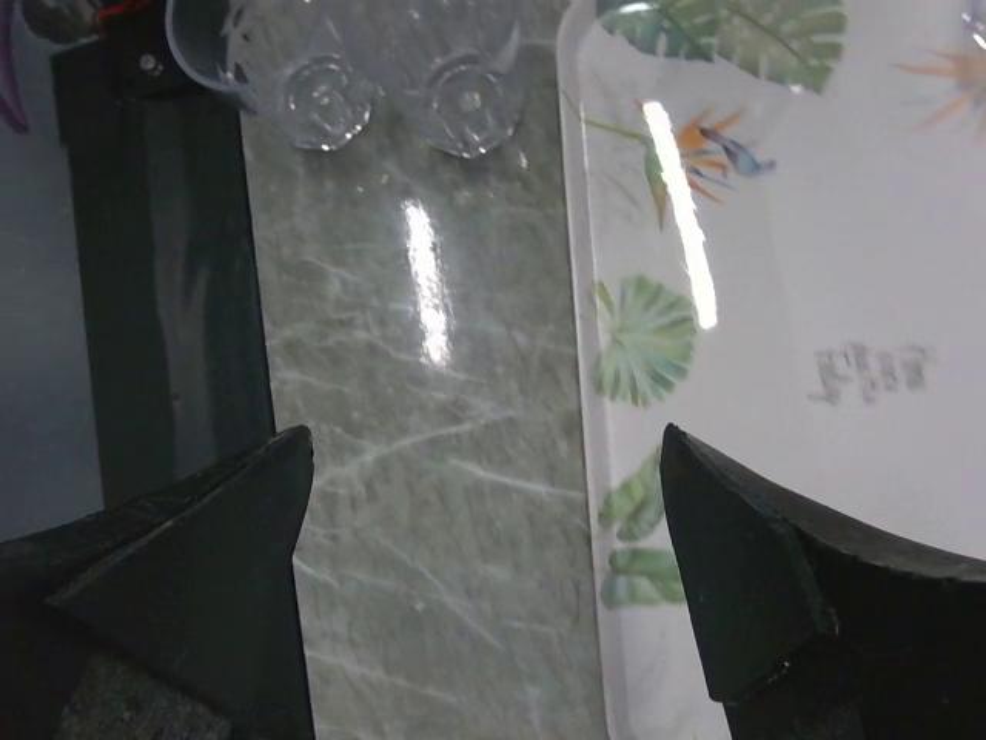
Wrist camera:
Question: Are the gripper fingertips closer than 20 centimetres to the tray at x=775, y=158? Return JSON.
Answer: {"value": false}

